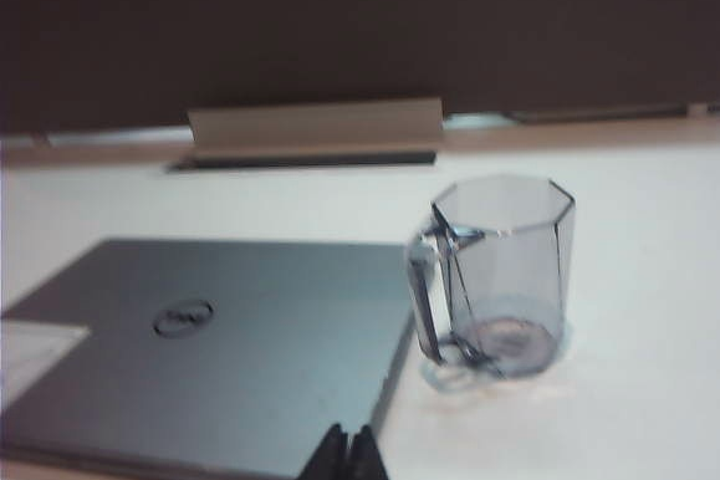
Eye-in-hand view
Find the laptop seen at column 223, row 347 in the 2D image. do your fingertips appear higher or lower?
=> lower
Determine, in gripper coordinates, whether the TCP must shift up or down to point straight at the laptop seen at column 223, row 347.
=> down
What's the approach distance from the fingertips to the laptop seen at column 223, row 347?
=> around 20.9 centimetres
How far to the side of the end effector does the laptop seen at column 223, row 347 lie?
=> 11.3 centimetres left
